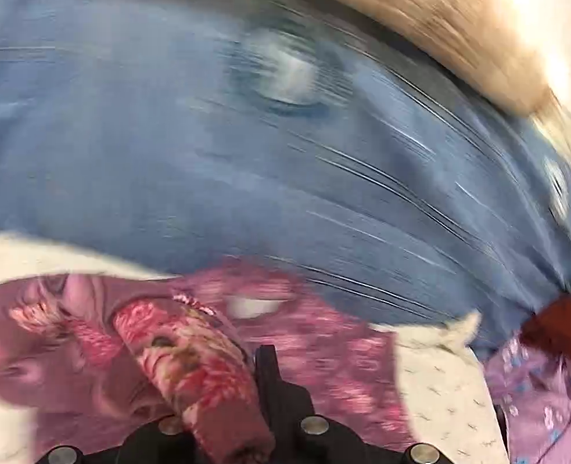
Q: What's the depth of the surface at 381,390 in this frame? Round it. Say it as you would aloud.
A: forty-one centimetres
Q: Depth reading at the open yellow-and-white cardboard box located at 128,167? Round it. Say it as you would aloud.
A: not in view
